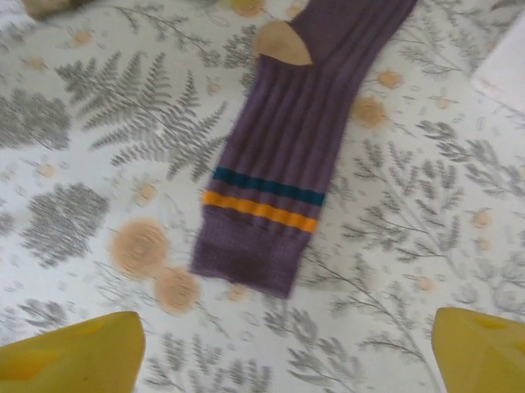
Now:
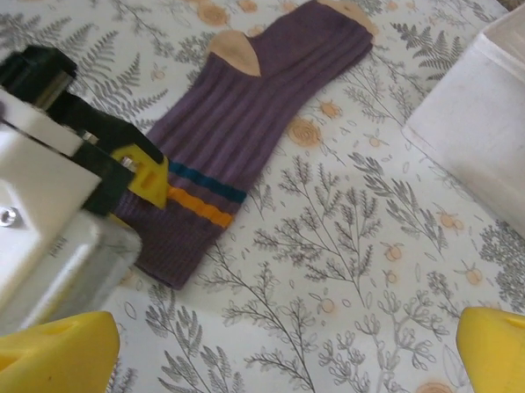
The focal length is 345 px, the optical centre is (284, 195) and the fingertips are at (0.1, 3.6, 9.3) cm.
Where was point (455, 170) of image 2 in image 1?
out of view
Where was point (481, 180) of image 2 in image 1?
out of view
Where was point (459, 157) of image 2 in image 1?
out of view
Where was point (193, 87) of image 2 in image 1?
[251, 95]
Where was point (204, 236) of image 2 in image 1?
[296, 244]
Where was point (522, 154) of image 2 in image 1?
out of view
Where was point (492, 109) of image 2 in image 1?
out of view
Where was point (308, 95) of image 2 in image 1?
[364, 71]
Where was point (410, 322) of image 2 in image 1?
[507, 285]
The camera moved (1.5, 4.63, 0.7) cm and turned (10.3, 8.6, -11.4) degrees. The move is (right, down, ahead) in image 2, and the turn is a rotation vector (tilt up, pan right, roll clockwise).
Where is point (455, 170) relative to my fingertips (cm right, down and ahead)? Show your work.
Same point in image 1: out of view, so can't triangulate
Depth ≈ 29.8 cm
Right of the camera = (x - centre x) · depth / focal length = (455 - 284) · 29.8 / 345 = 14.8 cm
Down from the camera = (y - centre y) · depth / focal length = (170 - 195) · 29.8 / 345 = -2.2 cm
Offset = (right, down, depth) - fingertips = (14.8, -2.2, 29.8) - (0.1, 3.6, 9.3) = (14.7, -5.8, 20.5) cm
If I closed now, would that point be between the fingertips? no
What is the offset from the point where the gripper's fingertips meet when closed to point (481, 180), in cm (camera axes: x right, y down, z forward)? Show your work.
Same point in image 1: out of view, so can't triangulate
Depth ≈ 28.4 cm
Right of the camera ≈ 16.5 cm
Down from the camera ≈ -1.3 cm
Offset = (right, down, depth) - fingertips = (16.5, -1.3, 28.4) - (0.1, 3.6, 9.3) = (16.4, -4.9, 19.1) cm
If I closed now, would that point be between the fingertips? no
